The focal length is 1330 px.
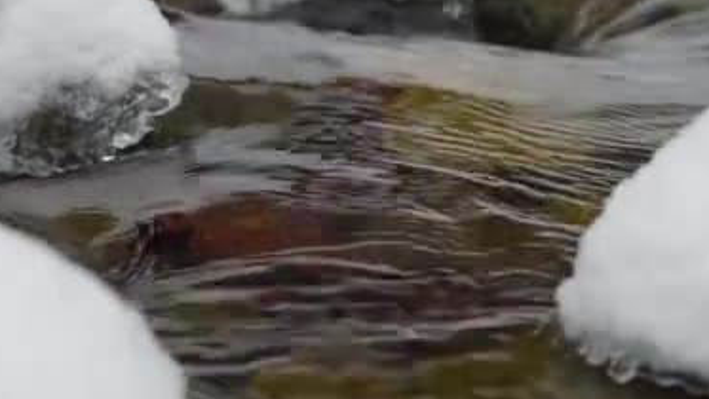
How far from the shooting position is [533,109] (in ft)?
11.7

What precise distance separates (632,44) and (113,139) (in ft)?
6.79

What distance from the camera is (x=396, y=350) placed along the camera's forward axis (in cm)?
226

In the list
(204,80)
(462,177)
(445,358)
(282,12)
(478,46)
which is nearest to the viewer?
(445,358)

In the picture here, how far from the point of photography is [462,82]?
12.4ft

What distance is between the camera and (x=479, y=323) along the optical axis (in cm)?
234

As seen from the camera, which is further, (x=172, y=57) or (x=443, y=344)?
(x=172, y=57)

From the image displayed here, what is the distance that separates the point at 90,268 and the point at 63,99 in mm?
669

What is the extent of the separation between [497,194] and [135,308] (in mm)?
862

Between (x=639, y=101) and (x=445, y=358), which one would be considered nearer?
(x=445, y=358)

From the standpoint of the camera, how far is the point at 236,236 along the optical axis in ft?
9.00

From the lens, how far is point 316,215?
2.79 m

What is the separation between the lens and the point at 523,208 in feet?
9.30

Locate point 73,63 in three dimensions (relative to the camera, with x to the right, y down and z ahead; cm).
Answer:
(-68, -33, 325)

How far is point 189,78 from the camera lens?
3668mm

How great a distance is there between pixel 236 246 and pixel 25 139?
835 millimetres

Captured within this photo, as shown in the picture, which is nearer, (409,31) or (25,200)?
(25,200)

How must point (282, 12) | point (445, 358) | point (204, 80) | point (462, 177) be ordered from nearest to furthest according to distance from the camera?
point (445, 358), point (462, 177), point (204, 80), point (282, 12)

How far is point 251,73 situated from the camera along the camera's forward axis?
3.81 meters

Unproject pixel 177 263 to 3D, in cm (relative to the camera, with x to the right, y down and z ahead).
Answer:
(-35, 13, 268)

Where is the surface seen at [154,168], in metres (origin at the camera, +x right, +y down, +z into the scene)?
(-0.48, -0.08, 3.24)

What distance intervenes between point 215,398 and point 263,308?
0.30m

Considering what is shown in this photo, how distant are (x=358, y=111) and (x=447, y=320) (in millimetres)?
1191
